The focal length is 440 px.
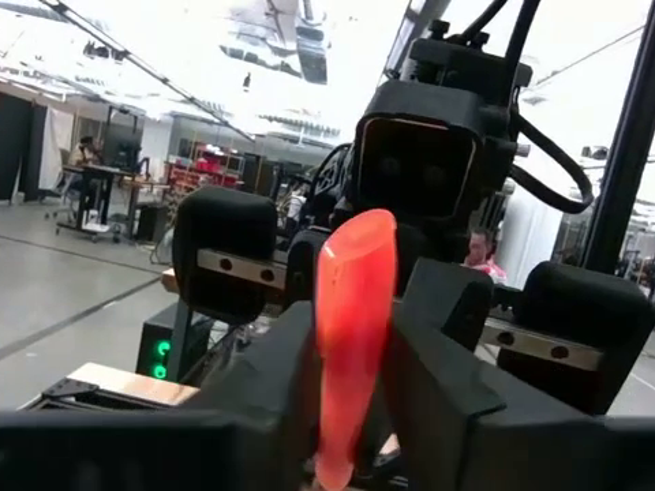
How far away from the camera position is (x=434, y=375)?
0.072m

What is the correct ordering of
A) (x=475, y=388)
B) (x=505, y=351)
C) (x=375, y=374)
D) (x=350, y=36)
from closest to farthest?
(x=475, y=388) → (x=375, y=374) → (x=505, y=351) → (x=350, y=36)

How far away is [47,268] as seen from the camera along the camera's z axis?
441.2 cm

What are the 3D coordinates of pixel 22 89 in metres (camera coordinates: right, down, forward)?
(-3.640, -1.867, 5.119)

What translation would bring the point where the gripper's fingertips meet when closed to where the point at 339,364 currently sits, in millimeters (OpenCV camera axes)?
(-4, 5, -16)

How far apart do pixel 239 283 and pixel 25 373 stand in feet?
9.393

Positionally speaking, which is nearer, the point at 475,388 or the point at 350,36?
the point at 475,388

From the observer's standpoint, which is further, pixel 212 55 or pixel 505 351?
pixel 212 55

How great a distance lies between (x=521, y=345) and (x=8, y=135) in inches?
256.80

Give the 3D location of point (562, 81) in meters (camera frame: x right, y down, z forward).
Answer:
(2.249, -1.573, 4.285)

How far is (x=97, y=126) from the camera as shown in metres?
5.407

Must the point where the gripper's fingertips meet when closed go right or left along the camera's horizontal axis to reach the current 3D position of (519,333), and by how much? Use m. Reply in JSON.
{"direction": "right", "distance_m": 0.068}

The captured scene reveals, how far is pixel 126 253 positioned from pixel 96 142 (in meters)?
1.443

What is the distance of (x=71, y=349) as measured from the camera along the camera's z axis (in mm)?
2819

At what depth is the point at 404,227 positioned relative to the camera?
0.612 feet

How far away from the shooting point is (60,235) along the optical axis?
5.442 meters

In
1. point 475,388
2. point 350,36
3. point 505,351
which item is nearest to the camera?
point 475,388

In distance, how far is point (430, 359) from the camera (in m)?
0.077

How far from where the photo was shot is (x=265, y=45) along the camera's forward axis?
5187 millimetres

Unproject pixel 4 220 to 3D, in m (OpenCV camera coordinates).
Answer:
(-4.068, -0.319, 5.390)

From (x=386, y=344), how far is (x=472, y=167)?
105 millimetres

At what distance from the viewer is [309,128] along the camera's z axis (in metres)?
5.277

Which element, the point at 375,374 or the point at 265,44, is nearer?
the point at 375,374

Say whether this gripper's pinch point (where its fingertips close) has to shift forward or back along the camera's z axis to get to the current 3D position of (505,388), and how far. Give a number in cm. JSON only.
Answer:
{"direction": "back", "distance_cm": 4.3}

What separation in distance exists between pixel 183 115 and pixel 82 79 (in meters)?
1.311

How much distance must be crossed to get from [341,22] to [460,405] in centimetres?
531.0

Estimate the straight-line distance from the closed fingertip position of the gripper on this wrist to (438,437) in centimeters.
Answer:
4.2
